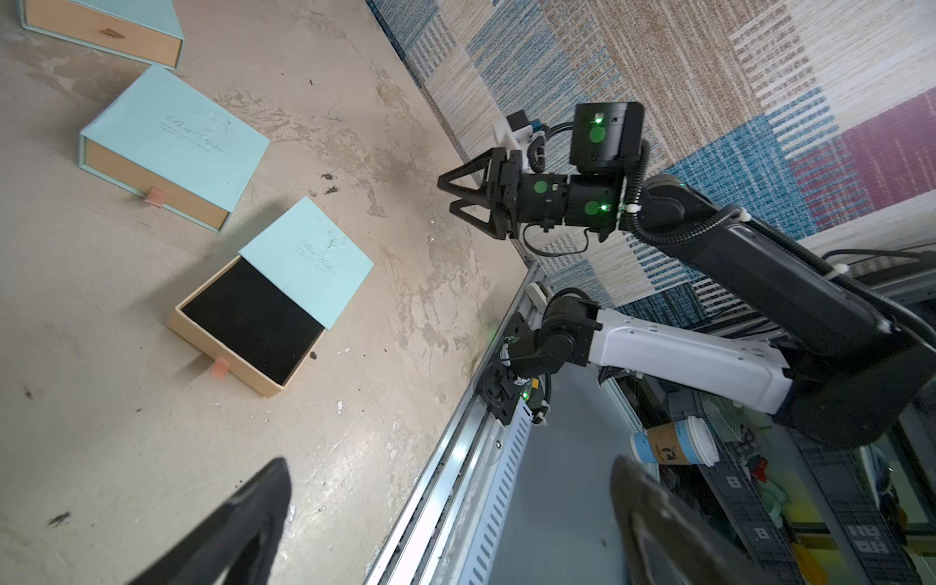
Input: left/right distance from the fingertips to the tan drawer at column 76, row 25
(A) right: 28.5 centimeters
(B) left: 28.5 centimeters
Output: (B) left: 28.5 centimeters
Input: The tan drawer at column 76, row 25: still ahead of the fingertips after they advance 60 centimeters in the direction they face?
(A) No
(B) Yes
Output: (A) No
